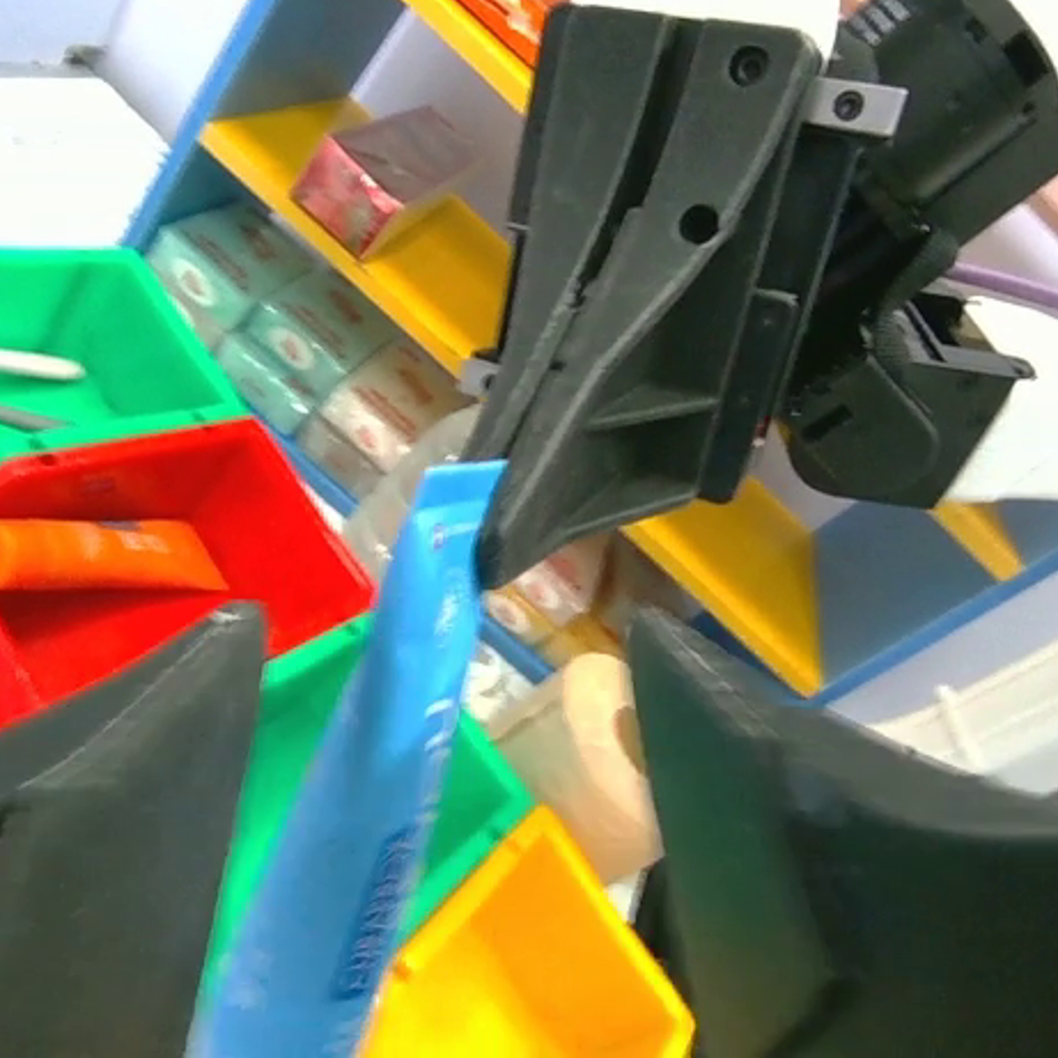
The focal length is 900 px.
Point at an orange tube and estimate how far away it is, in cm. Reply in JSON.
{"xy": [14, 554], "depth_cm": 35.5}
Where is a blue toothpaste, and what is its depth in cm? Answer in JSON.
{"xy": [315, 942], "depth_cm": 14.0}
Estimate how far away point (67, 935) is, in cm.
8.6
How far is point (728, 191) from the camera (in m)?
0.17
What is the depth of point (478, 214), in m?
0.69
